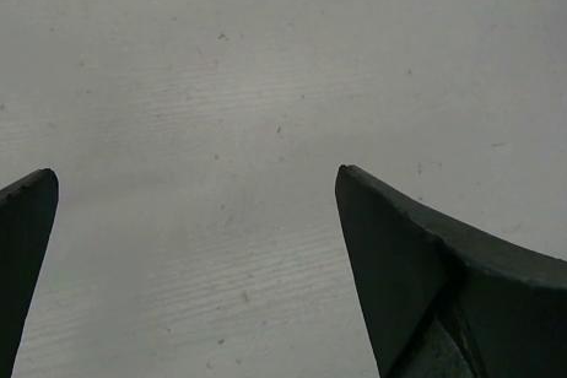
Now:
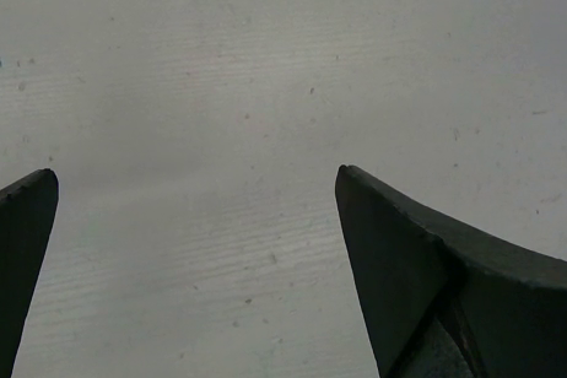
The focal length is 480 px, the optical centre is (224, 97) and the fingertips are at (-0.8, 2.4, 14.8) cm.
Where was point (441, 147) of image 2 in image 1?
[406, 181]
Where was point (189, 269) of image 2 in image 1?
[161, 312]
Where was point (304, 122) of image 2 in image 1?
[273, 161]
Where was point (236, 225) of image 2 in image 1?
[207, 265]
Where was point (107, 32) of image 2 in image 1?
[77, 77]
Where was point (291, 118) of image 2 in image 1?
[259, 157]
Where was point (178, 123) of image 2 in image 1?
[148, 165]
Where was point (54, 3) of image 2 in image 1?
[24, 49]
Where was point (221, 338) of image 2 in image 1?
out of view
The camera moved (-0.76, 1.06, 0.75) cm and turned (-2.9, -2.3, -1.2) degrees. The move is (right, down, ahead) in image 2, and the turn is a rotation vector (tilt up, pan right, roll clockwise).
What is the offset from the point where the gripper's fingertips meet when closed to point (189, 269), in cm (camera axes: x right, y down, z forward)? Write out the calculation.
Match in image 1: (161, 312)
Lens distortion: small
With the camera's turn undone = (161, 312) rotated by (2.9, 2.3, 1.2) degrees = (177, 281)
Shift in x = 177 - 189 = -12 px
Pixels from centre = 177 - 224 = -47 px
Depth = (focal length * move right - pixels from centre * move ahead) / shift = (480 * (-0.76) - (-47) * 0.75) / (-12) = (-364.8 - (-35.25)) / (-12) = -329.55 / (-12) = 27.5 cm
Right of the camera = (x - centre x) * depth / focal length = (189 - 224) * 27.5 / 480 = -2.0 cm
Down from the camera = (y - centre y) * depth / focal length = (269 - 97) * 27.5 / 480 = 9.9 cm
Offset = (right, down, depth) - fingertips = (-2.0, 9.9, 27.5) - (-0.8, 2.4, 14.8) = (-1.2, 7.5, 12.7) cm
Would the fingertips close on that exact spot? no
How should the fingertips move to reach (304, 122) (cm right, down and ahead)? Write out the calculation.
Match in image 1: (273, 161)
Lens distortion: small
With the camera's turn undone = (273, 161) rotated by (2.9, 2.3, 1.2) degrees = (291, 138)
Shift in y = 138 - 122 = 16 px
Pixels from centre = 138 - 97 = 41 px
Depth = (focal length * move down - pixels from centre * move ahead) / shift = (480 * 1.06 - 41 * 0.75) / 16 = (508.8 - 30.75) / 16 = 478.05 / 16 = 29.9 cm
Right of the camera = (x - centre x) * depth / focal length = (304 - 224) * 29.9 / 480 = 5.0 cm
Down from the camera = (y - centre y) * depth / focal length = (122 - 97) * 29.9 / 480 = 1.6 cm
Offset = (right, down, depth) - fingertips = (5.0, 1.6, 29.9) - (-0.8, 2.4, 14.8) = (5.8, -0.8, 15.1) cm
Would the fingertips close on that exact spot? no
